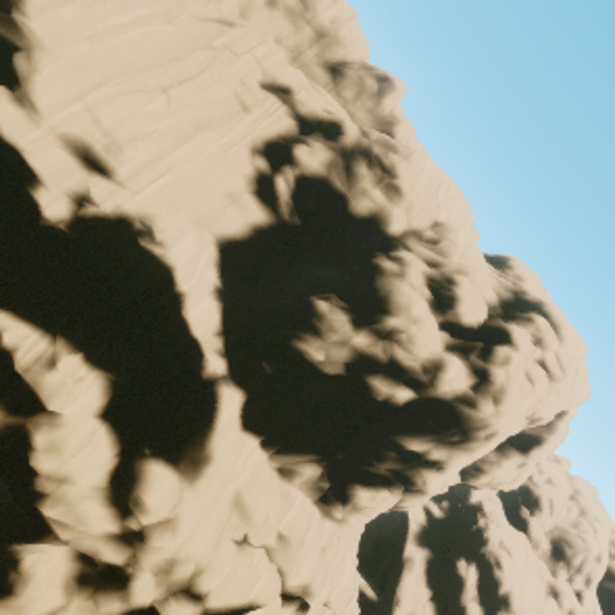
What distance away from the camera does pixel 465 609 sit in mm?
44713

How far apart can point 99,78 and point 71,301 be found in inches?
359

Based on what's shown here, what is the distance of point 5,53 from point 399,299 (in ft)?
60.5

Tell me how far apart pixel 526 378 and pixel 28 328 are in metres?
22.7

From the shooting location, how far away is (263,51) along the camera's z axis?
38.0 m

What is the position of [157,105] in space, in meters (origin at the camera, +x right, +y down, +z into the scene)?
(-6.45, -8.74, 32.04)

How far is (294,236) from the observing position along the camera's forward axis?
3537 centimetres

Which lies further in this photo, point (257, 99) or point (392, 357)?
point (257, 99)

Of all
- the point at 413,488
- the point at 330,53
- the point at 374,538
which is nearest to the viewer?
the point at 413,488

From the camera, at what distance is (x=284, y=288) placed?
32.0 meters

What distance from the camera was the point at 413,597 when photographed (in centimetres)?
4387

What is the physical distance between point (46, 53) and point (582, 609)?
5304 cm

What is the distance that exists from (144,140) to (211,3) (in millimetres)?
11097

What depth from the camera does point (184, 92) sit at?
33087mm

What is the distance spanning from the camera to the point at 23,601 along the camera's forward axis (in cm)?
2296

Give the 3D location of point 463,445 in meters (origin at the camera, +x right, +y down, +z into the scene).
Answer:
(7.68, 6.74, 31.23)

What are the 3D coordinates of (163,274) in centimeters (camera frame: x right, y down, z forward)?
(-574, -119, 2861)

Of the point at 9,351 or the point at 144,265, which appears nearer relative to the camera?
the point at 9,351

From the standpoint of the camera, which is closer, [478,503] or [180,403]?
[180,403]

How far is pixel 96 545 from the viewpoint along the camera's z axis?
24234mm

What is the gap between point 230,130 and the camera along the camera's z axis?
34693 millimetres

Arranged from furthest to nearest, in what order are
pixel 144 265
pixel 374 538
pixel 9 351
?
1. pixel 374 538
2. pixel 144 265
3. pixel 9 351

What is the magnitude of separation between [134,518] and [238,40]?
24.9 m
